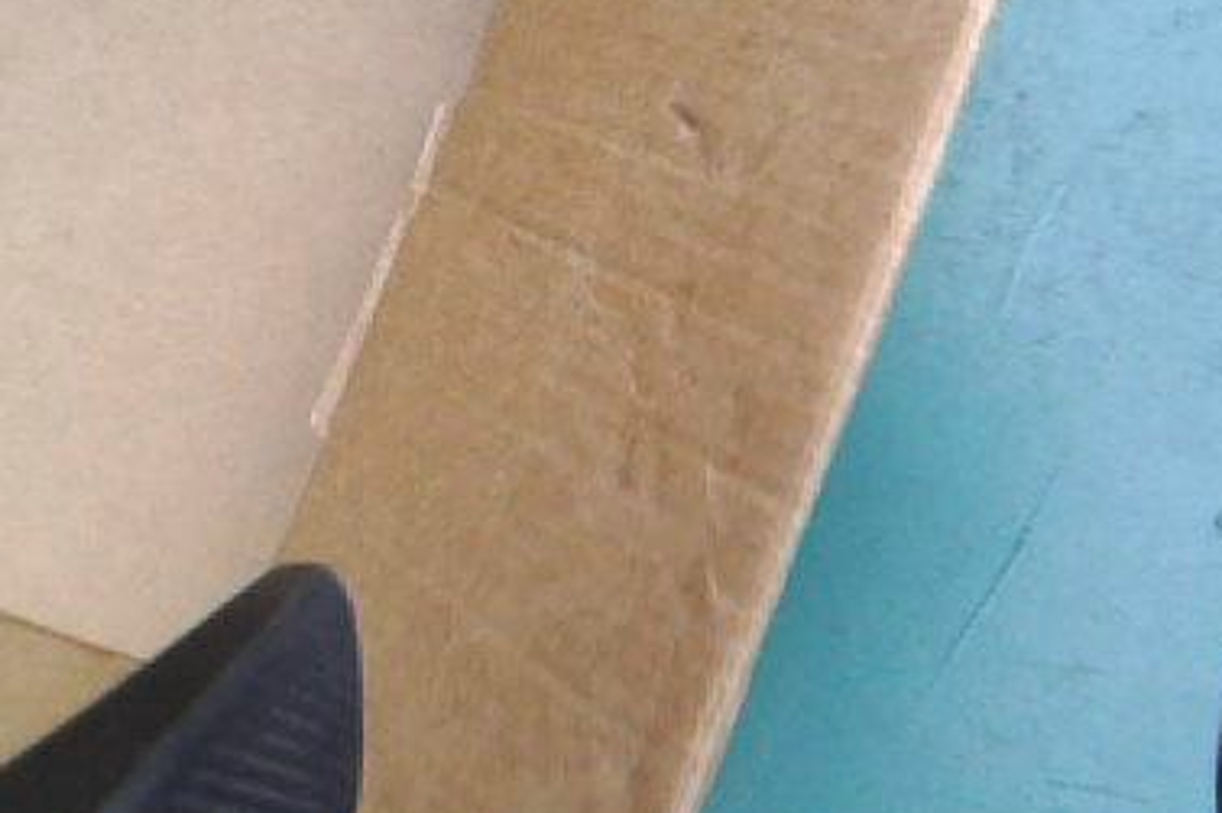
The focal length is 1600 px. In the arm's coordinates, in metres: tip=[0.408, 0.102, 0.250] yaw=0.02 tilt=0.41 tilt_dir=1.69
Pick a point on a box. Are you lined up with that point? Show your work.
Box: pixel (364, 30)
Where the gripper would land: (803, 585)
Gap right in the picture ≈ -0.083 m
Gap up in the picture ≈ 0.081 m
Picture right, in the arm's axes = (cos(yaw), sin(yaw)) = (cos(0.02), sin(0.02)) = (1.000, 0.020)
Picture up, in the arm's axes = (-sin(yaw), cos(yaw)) = (-0.020, 1.000)
Move = gap right * picture right + gap up * picture up = -0.083 * (1.000, 0.020) + 0.081 * (-0.020, 1.000) = (-0.085, 0.079) m
Target = tip + move = (0.408, 0.102) + (-0.085, 0.079) = (0.323, 0.181) m
Distance to move = sqrt((-0.085)^2 + 0.079^2) = 0.116 m
Lined up (within 0.02 m)? 0.116 >= 0.02, so no
